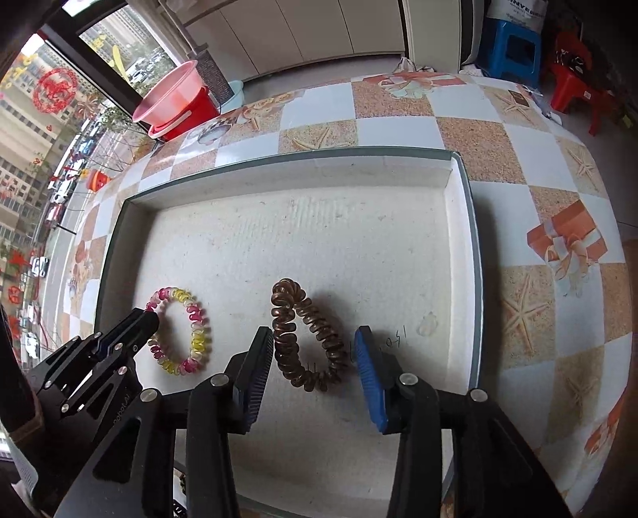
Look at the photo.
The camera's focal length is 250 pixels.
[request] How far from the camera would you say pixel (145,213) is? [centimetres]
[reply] Approximately 21.4cm.
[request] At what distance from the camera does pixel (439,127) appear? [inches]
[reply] I'd estimate 5.8in.
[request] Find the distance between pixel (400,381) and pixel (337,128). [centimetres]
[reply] They're about 18.1cm apart.
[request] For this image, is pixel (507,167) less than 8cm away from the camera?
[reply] no
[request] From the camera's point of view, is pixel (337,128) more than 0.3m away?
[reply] no
